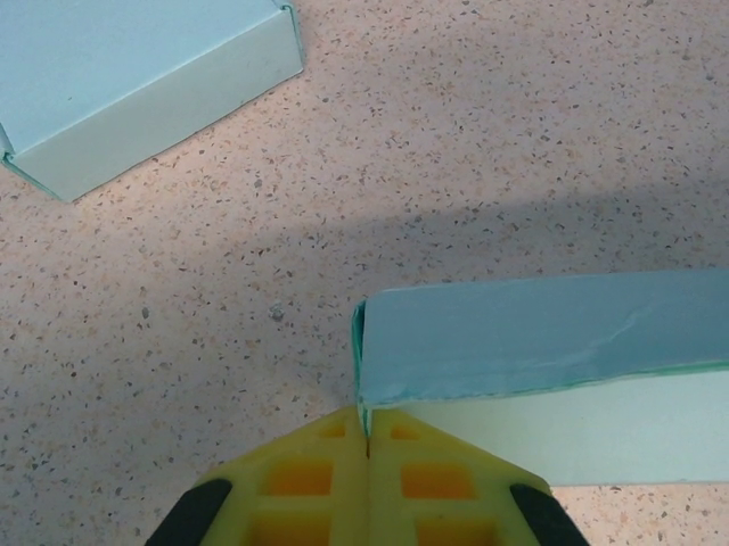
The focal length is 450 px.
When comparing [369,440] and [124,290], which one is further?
[124,290]

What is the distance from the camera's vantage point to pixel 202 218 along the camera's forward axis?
0.227m

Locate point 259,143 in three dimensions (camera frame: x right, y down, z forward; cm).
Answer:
(-5.7, -7.0, 24.1)

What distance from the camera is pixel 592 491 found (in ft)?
0.585

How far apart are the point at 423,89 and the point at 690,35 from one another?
0.523 ft

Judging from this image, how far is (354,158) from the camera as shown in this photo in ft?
0.773

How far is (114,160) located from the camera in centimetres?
22.7

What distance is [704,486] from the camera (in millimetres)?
178

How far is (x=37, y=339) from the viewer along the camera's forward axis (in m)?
0.210

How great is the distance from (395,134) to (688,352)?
0.187m

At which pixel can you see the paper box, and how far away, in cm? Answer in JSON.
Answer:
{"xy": [535, 336], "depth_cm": 8.8}

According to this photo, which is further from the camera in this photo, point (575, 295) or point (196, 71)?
point (196, 71)

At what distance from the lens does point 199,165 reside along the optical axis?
238mm

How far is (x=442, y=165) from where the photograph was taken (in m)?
0.232

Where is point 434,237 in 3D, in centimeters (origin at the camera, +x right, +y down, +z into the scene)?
(3.4, -1.7, 21.9)

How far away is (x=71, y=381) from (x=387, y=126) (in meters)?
0.201

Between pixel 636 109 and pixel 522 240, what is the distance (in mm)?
104

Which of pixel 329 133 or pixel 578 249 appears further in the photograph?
pixel 329 133
